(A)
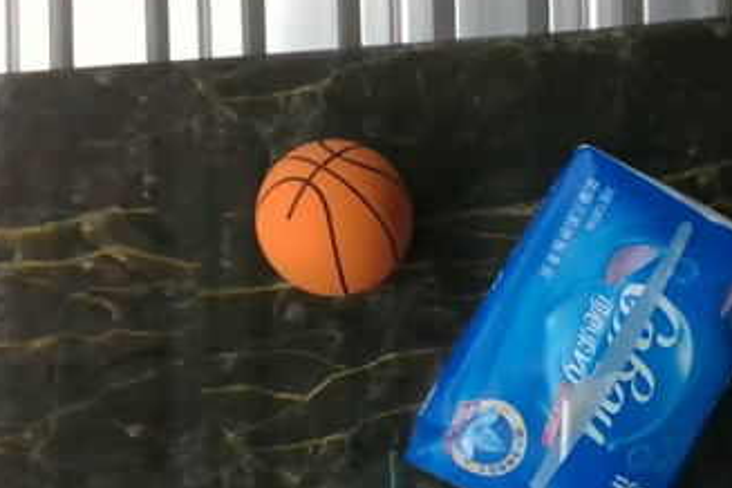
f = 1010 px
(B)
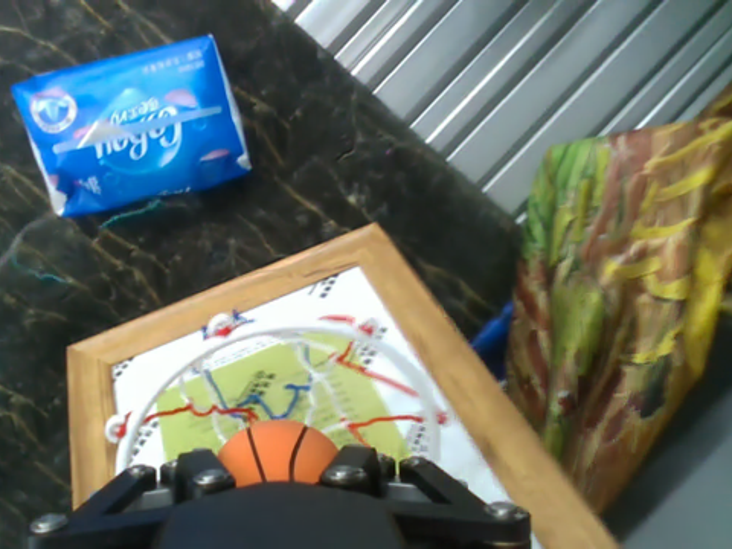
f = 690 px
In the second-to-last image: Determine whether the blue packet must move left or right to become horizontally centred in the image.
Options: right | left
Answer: left
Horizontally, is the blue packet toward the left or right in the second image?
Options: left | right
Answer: left
